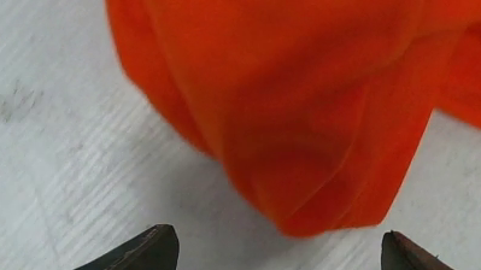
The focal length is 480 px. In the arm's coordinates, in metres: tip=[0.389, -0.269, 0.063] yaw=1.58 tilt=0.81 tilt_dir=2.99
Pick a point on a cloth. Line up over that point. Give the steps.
Cloth: pixel (299, 29)
Spot straight below the gripper: (263, 218)
Error right in the image: about 0.004 m
Error up in the image: about 0.060 m
Image right, in the arm's axes = (cos(yaw), sin(yaw)) = (cos(1.58), sin(1.58)) = (-0.009, 1.000)
Image up, in the arm's axes = (-sin(yaw), cos(yaw)) = (-1.000, -0.009)
Move = error right * image right + error up * image up = 0.004 * (-0.009, 1.000) + 0.060 * (-1.000, -0.009) = (-0.060, 0.003) m
Target = tip + move = (0.389, -0.269) + (-0.060, 0.003) = (0.329, -0.266) m
Distance to move = sqrt((-0.060)^2 + 0.003^2) = 0.060 m
Lined up before the move (within 0.02 m)? 0.060 >= 0.02, so no
